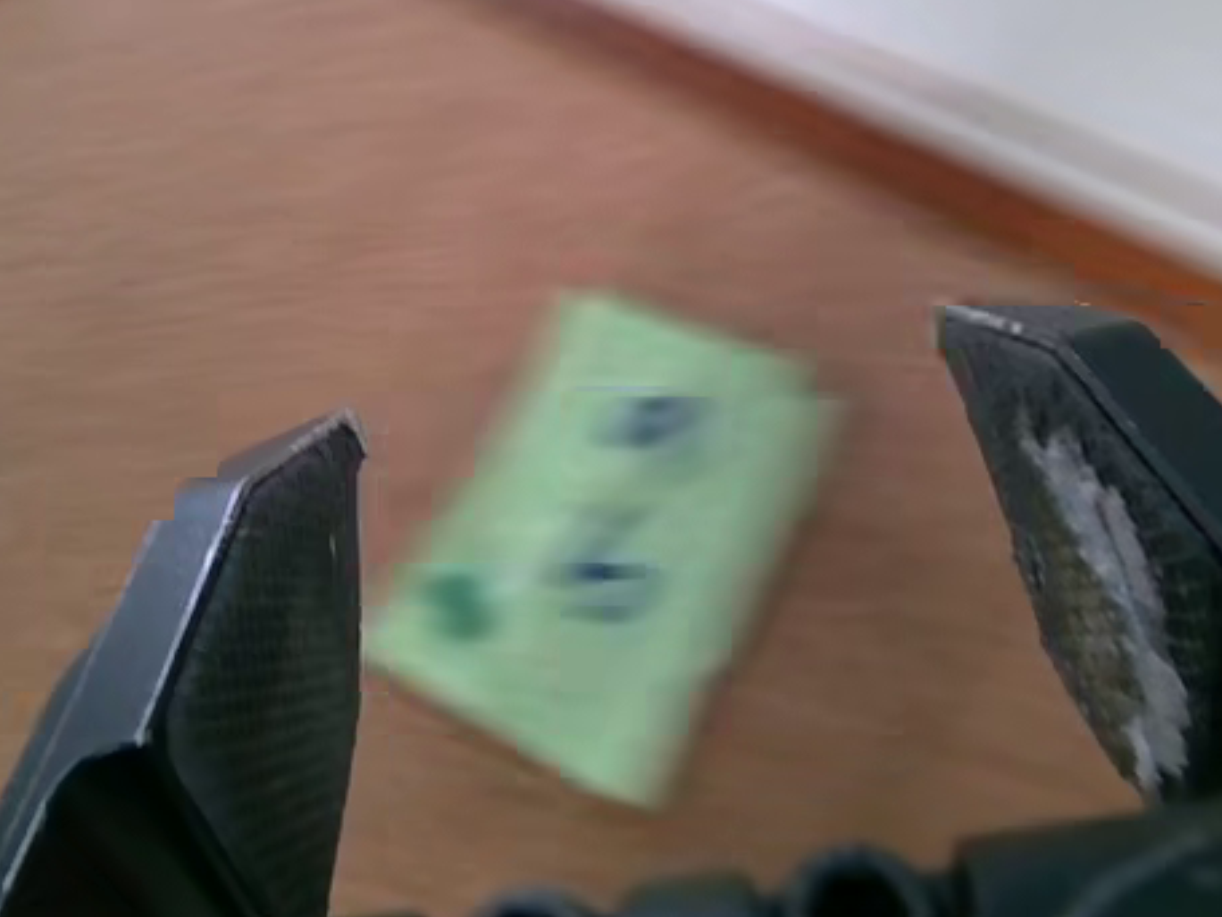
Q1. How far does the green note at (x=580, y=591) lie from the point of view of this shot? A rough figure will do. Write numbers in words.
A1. Eighteen centimetres.

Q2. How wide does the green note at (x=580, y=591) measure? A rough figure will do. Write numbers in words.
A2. Five centimetres.

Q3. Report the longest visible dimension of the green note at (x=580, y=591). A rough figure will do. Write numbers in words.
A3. Eight centimetres.

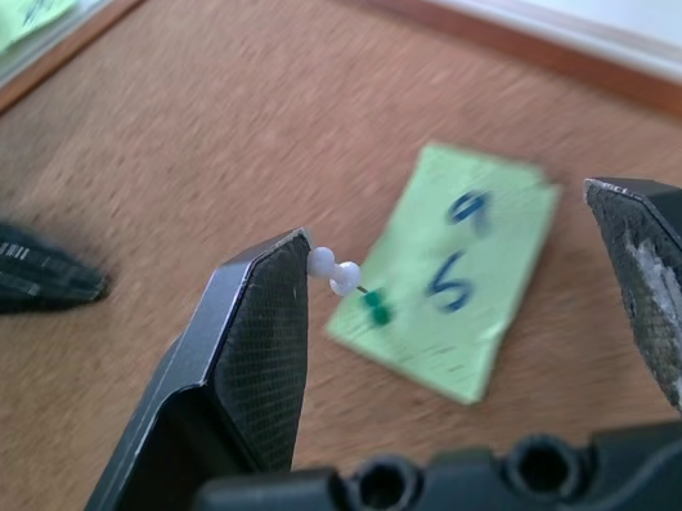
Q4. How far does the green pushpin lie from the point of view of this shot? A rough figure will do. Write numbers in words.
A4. Seventeen centimetres.

